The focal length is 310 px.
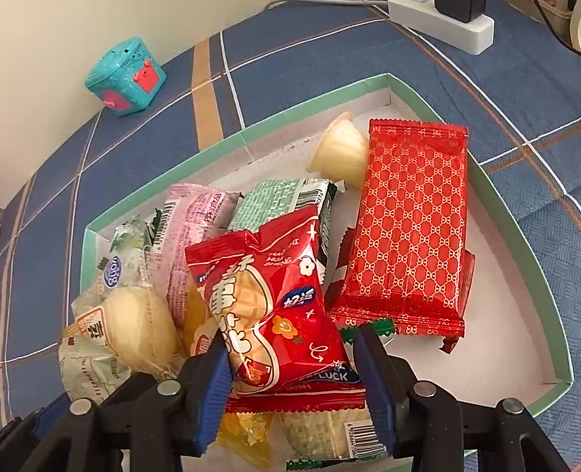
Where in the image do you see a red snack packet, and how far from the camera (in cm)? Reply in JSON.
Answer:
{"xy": [272, 317], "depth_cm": 10.4}

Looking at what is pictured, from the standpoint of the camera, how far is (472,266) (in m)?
0.130

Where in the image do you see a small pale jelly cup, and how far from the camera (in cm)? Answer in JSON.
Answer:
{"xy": [337, 151], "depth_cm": 17.3}

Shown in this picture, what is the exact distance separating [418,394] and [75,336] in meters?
0.165

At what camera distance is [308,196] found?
16.4 centimetres

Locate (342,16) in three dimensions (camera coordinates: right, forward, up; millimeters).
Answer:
(63, 302, 269)

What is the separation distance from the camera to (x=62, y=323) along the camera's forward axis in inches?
9.81

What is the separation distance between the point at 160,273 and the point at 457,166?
17.9cm

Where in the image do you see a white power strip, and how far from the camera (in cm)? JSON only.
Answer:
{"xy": [443, 19], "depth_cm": 21.6}

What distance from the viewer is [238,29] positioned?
0.368 meters

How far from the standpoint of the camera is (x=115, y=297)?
13.8 centimetres

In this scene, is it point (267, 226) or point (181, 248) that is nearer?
point (267, 226)

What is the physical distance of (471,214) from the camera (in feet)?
0.538

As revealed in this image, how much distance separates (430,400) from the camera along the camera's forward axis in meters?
0.067

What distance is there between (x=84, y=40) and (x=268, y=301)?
49.7 cm

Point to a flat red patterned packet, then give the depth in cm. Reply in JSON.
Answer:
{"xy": [407, 226], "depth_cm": 13.7}

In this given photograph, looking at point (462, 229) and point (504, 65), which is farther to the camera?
point (504, 65)

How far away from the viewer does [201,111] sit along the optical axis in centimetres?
29.0

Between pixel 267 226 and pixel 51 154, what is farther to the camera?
pixel 51 154

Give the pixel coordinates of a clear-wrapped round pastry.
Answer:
(136, 332)

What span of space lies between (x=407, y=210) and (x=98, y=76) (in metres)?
0.381

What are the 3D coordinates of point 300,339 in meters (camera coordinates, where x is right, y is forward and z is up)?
(0.004, 0.104, -0.036)

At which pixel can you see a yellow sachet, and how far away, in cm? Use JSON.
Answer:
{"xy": [249, 435], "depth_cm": 13.0}
